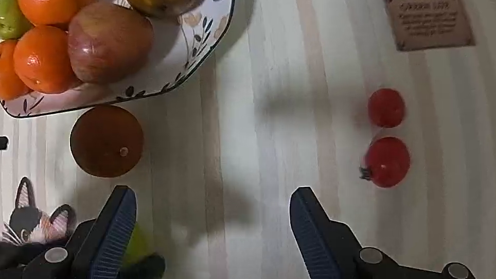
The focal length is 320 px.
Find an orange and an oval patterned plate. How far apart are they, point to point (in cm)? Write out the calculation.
Orange: at (108, 141), depth ≈ 20.7 cm
Oval patterned plate: at (213, 29), depth ≈ 22.6 cm
Offset in the image plane ≈ 10.7 cm
Depth offset = 22.6 - 20.7 = 1.9 cm
Distance = √(offset in the image plane² + depth offset²) = √(10.7² + 1.9²) = 10.9 cm
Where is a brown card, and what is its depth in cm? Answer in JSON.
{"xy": [428, 20], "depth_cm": 19.6}
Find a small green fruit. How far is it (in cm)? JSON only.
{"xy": [6, 15], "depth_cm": 25.5}
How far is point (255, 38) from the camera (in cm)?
23.5
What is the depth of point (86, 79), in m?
0.22
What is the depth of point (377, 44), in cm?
20.6
